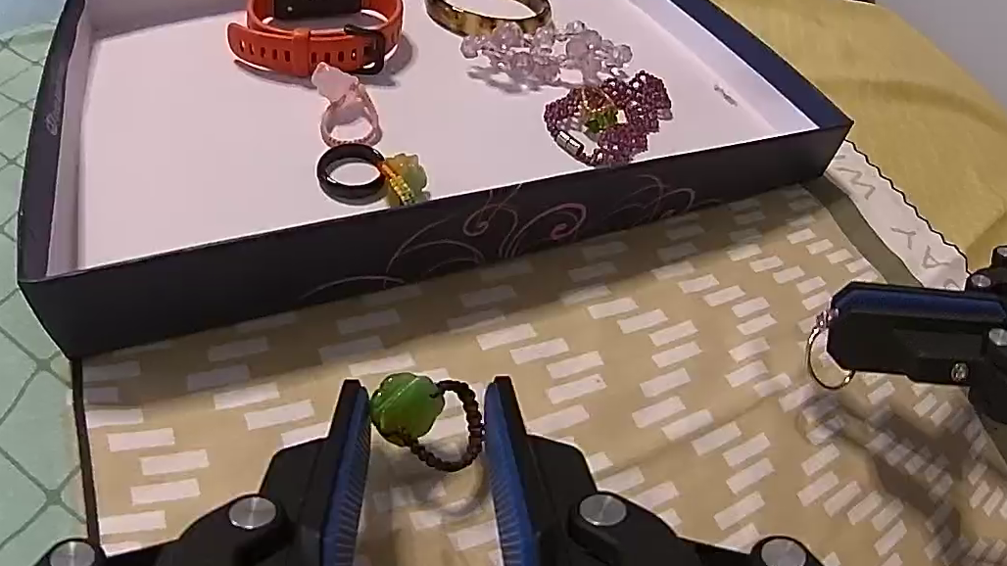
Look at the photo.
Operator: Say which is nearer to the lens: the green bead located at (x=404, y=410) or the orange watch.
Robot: green bead
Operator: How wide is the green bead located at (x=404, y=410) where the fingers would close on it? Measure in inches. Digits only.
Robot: 0.6
